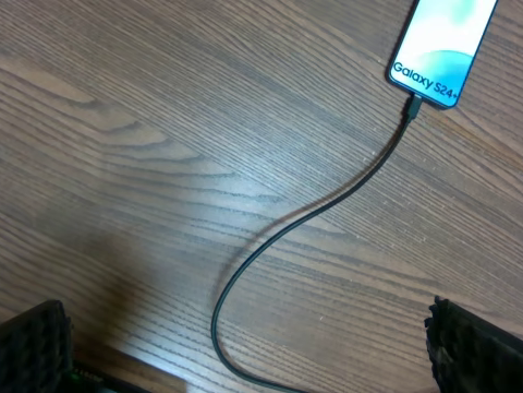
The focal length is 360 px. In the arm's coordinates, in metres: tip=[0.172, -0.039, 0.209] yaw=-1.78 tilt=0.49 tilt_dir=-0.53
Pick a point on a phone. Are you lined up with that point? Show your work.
Phone: pixel (448, 23)
Going straight down, the gripper lands at: (197, 236)
Gap right in the image: about 0.235 m
Gap up in the image: about 0.202 m
Image right, in the arm's axes = (cos(yaw), sin(yaw)) = (cos(-1.78), sin(-1.78)) = (-0.208, -0.978)
Image up, in the arm's axes = (-sin(yaw), cos(yaw)) = (0.978, -0.208)
Move = gap right * image right + gap up * image up = 0.235 * (-0.208, -0.978) + 0.202 * (0.978, -0.208) = (0.149, -0.272) m
Goal = tip + move = (0.172, -0.039) + (0.149, -0.272) = (0.321, -0.311) m
Length of the move = sqrt(0.149^2 + (-0.272)^2) = 0.310 m
Lined up (within 0.02 m)? 0.310 >= 0.02, so no
